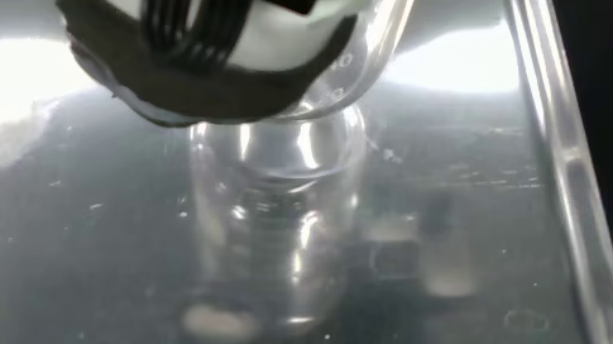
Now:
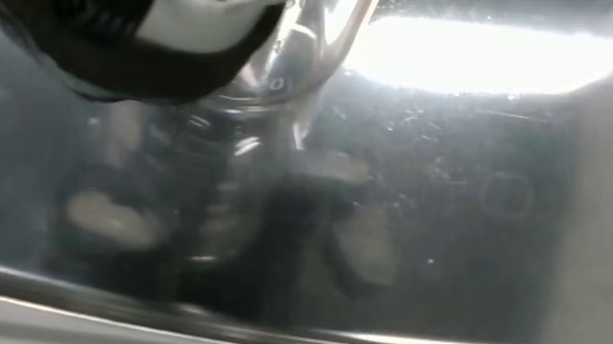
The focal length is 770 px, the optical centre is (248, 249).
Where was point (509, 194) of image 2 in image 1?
[402, 256]
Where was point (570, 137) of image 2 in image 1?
[459, 188]
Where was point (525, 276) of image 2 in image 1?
[424, 334]
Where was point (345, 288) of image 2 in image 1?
out of view
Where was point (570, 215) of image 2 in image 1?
[466, 265]
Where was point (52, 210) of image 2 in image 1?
out of view
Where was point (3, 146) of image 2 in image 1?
out of view
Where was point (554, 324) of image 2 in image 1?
out of view
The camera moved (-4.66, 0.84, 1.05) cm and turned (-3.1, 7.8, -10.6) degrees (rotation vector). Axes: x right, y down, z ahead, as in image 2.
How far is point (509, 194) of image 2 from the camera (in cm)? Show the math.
Match in image 1: (402, 256)
Lens distortion: small
With the camera's turn undone = (402, 256) rotated by (3.1, -7.8, 10.6) degrees = (296, 233)
Disparity in x = 296 - 509 = -213 px
Pixels from centre = 296 - 248 = 48 px
Depth = (focal length × move right - pixels from centre × move ahead) / disparity = (770 × (-4.66) - 48 × 1.05) / (-213) = (-3588.2 - 50.4) / (-213) = -3638.6 / (-213) = 17.1 cm
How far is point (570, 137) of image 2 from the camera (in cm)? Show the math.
Match in image 1: (459, 188)
Lens distortion: small
With the camera's turn undone = (459, 188) rotated by (3.1, -7.8, 10.6) degrees = (362, 178)
Disparity in x = 362 - 570 = -208 px
Pixels from centre = 362 - 248 = 114 px
Depth = (focal length × move right - pixels from centre × move ahead) / disparity = (770 × (-4.66) - 114 × 1.05) / (-208) = (-3588.2 - 119.7) / (-208) = -3707.9 / (-208) = 17.8 cm
